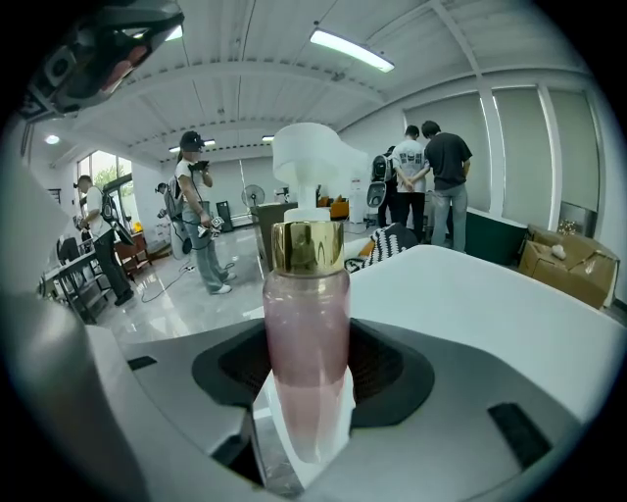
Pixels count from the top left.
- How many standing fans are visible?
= There is one standing fan.
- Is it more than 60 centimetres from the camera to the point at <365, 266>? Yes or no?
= yes
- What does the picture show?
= A close-up wrist or gripper camera view shows an item between two jaws, with several people standing around a bright room behind it.
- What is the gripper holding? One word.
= Bottle
